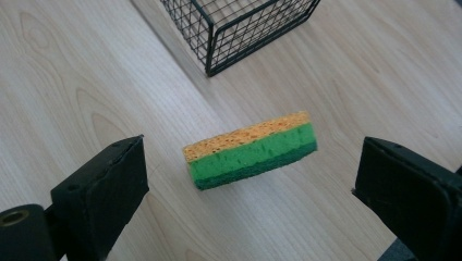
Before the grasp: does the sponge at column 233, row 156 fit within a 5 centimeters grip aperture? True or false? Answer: True.
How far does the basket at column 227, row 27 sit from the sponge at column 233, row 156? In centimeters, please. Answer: 9.8
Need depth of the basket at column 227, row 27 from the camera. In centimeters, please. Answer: 17.0
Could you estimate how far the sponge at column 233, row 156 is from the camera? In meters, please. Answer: 0.125
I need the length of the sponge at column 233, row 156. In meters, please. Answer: 0.074
